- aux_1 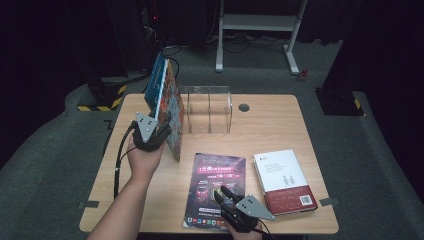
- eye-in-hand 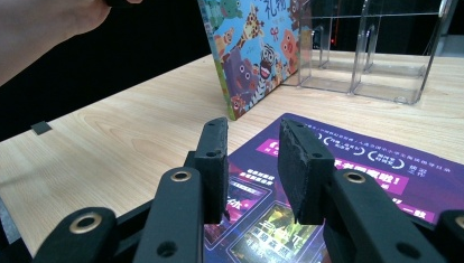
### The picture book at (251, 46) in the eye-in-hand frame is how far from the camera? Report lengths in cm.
Somewhere near 33.8 cm.

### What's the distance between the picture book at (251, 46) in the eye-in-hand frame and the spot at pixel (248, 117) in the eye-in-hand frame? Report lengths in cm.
Best guess: 9.9 cm.

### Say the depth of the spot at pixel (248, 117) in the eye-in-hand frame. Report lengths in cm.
Estimated at 33.7 cm.

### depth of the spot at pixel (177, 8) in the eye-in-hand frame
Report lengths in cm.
Looks like 132.7 cm.

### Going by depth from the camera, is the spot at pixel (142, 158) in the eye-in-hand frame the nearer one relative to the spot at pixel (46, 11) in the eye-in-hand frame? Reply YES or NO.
NO

